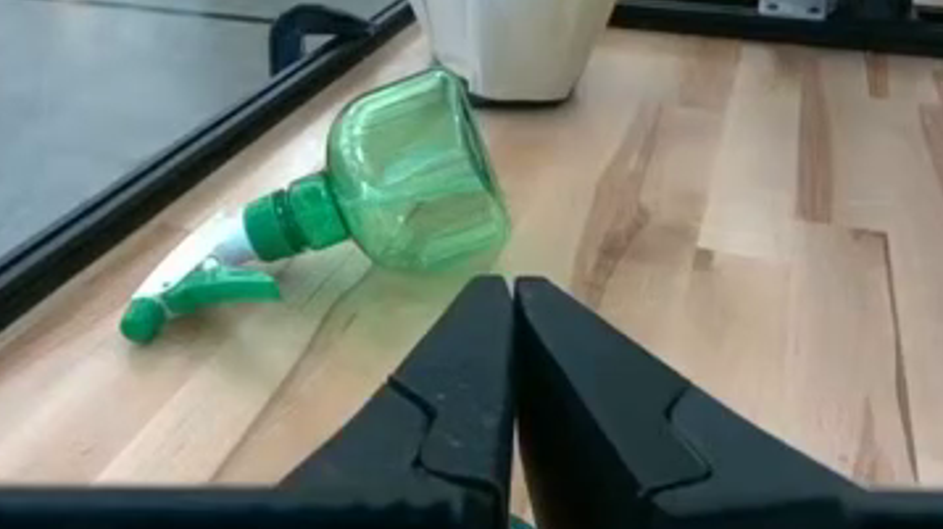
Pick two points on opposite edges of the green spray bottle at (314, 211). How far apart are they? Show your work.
Actual size ~ 15.7 cm
Opposite edges: (156, 268), (486, 150)
Size in pixels = sqrt((486 - 156)**2 + (268 - 150)**2) = 350 px
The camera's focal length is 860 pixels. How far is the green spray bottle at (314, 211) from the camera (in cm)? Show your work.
Distance from the camera = focal length * actual size / size in pixels = 860 * 15.7 / 350 = 38.6 cm
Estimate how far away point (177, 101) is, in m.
2.805
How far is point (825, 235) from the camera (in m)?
0.422
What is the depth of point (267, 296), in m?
0.357
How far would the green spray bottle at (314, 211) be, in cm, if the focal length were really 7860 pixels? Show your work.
Distance from the camera = focal length * actual size / size in pixels = 7860 * 15.7 / 350 = 352.6 cm
